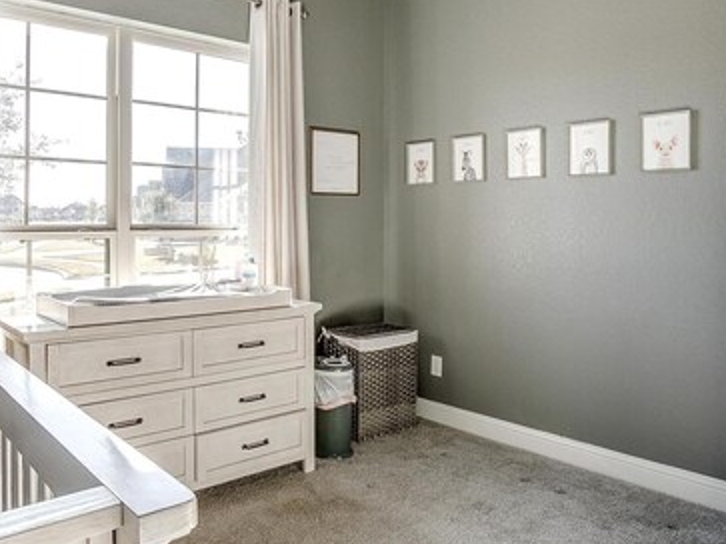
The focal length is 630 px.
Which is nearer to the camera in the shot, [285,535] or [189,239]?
[285,535]

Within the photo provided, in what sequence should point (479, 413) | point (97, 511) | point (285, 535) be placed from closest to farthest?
point (97, 511) → point (285, 535) → point (479, 413)

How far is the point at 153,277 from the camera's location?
112 inches

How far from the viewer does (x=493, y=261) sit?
10.8 ft

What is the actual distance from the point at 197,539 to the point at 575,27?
2.66 metres

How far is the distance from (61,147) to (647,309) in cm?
257

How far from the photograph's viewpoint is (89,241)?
2.63 m

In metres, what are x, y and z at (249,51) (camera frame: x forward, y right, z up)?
(3.05, -0.58, 1.12)

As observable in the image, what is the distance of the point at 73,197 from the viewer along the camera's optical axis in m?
2.57

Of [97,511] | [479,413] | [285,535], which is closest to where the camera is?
[97,511]

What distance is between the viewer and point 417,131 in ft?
11.7

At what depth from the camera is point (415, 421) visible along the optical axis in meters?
3.54

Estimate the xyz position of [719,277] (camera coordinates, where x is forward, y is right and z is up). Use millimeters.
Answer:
(2579, 1356, -9)

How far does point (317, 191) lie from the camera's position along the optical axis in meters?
3.38

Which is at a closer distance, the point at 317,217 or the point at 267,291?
the point at 267,291

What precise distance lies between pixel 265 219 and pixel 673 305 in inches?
71.2

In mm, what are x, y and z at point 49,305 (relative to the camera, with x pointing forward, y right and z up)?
(2245, -1170, -122)

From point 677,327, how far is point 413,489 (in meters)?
1.26

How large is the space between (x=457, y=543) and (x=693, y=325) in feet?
4.22

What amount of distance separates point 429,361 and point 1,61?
2.58 metres

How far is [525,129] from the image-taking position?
122 inches

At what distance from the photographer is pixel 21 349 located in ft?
6.78

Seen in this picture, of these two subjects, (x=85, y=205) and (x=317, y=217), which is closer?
(x=85, y=205)
